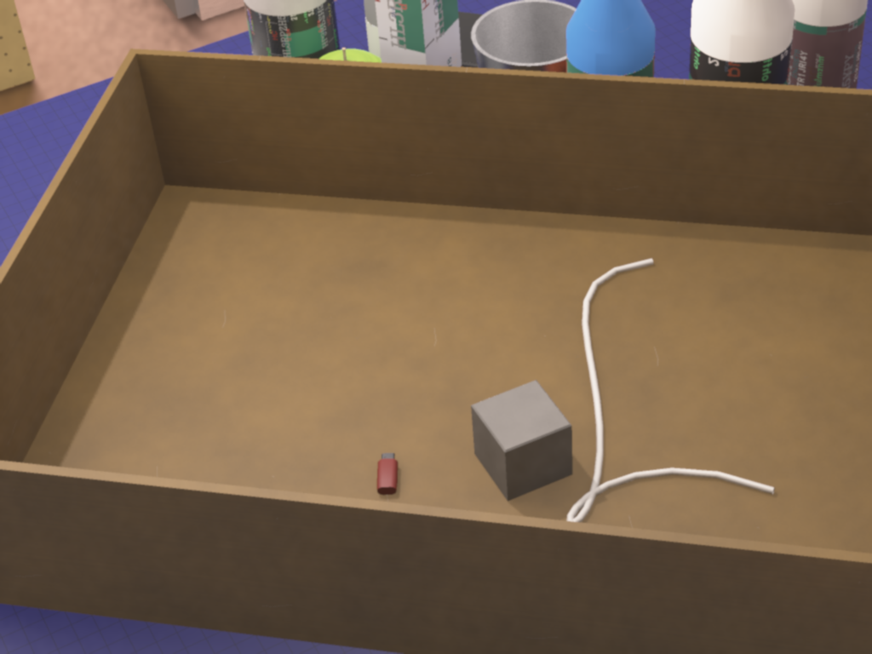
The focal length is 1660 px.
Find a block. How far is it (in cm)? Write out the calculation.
Pixel: (522, 439)
Endpoints: (503, 392), (542, 486)
Apparent size = sqrt((542 - 503)^2 + (486 - 392)^2) = 102 px
Real size: about 6.1 cm
Depth = focal length * real size / apparent size = 1660 * 6.1 / 102 = 99.3 cm
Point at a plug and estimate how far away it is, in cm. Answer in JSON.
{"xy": [387, 474], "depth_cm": 100.8}
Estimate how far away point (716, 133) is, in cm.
112.2
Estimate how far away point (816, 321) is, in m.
1.094
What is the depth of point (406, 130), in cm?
117.3
